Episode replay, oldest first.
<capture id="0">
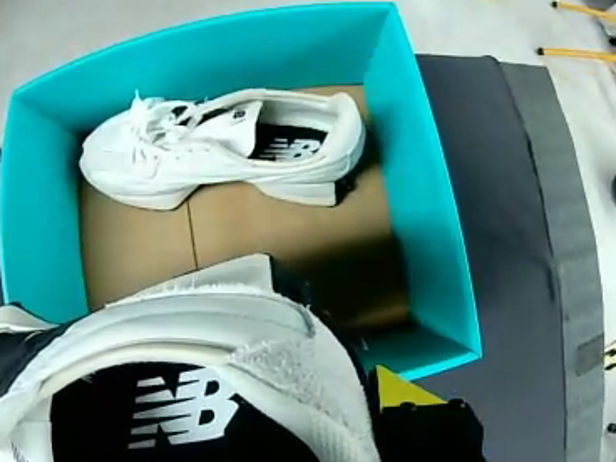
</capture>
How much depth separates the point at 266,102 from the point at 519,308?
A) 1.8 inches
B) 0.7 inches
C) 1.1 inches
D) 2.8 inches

D

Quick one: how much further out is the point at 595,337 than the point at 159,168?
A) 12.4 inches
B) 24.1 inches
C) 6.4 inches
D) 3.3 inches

D

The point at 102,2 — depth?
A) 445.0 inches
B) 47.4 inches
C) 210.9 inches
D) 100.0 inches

B

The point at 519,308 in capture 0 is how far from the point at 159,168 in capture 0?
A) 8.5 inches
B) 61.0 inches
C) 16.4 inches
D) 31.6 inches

C

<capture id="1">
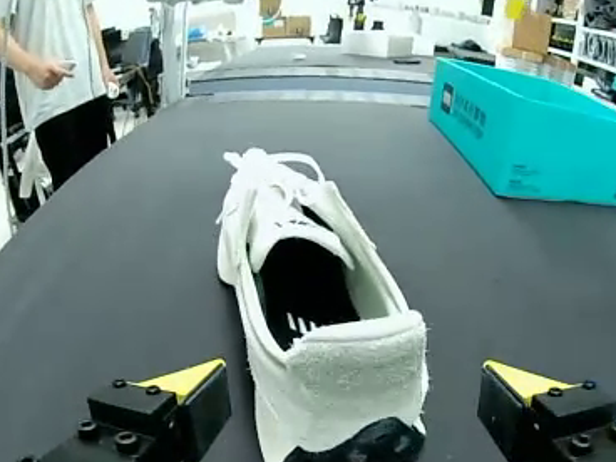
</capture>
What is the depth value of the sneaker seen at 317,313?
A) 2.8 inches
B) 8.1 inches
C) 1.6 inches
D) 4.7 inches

B

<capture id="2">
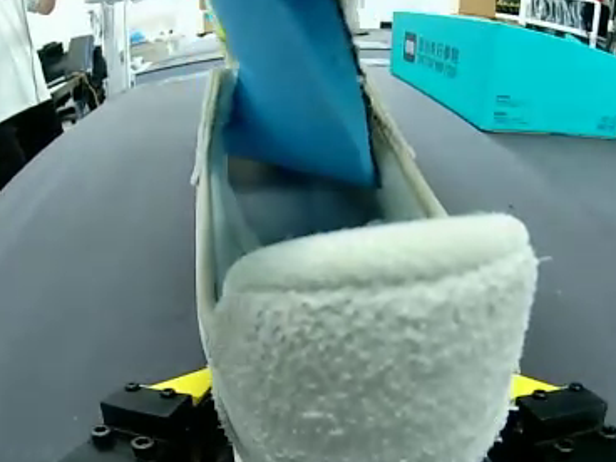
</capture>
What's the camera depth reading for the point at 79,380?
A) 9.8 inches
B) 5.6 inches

B

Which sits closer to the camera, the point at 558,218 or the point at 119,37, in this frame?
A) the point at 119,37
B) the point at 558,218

B

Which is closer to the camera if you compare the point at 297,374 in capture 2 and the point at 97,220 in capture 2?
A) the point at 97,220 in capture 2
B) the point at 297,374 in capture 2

B

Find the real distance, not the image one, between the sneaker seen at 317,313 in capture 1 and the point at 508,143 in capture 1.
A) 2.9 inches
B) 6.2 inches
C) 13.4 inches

C

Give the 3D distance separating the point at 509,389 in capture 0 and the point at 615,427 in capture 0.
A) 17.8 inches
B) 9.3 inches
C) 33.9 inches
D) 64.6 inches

D

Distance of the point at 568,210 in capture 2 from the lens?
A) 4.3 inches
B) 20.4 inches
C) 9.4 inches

C

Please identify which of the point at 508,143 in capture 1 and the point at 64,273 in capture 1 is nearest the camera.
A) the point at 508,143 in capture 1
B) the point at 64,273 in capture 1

B

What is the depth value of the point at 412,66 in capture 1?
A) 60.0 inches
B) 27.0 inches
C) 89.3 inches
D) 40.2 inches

A

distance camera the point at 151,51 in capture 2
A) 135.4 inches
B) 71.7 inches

A

